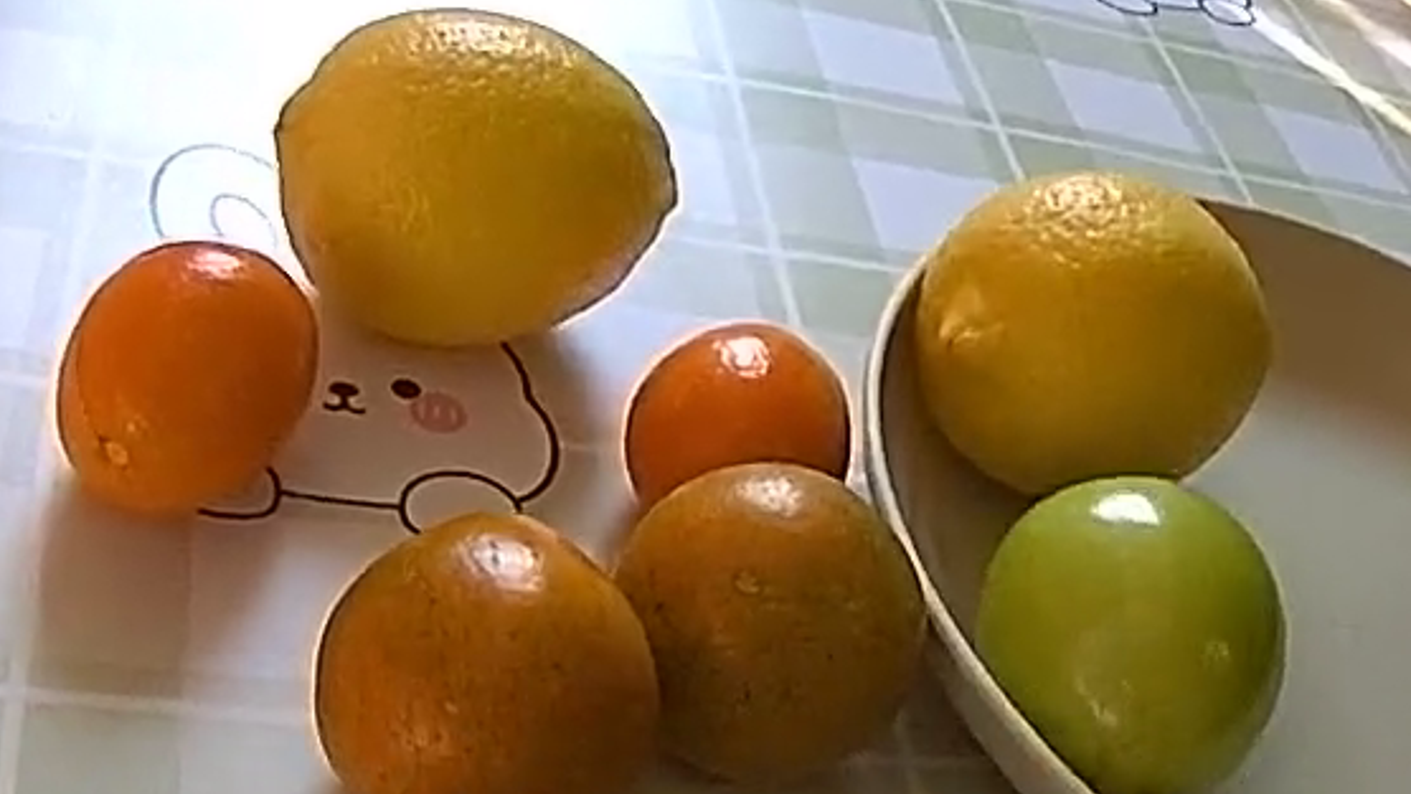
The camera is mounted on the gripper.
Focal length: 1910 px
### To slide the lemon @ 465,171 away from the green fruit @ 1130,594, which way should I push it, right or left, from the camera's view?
left

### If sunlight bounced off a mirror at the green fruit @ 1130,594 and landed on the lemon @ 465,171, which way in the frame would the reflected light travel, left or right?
left

